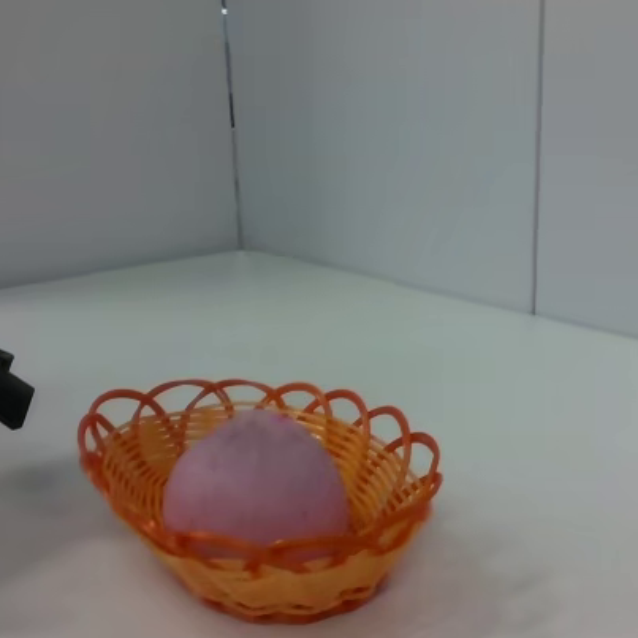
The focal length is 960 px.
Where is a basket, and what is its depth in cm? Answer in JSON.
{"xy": [263, 584], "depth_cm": 30.4}
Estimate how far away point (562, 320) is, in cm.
68.3
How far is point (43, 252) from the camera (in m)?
0.91
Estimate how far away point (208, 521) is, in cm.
31.9
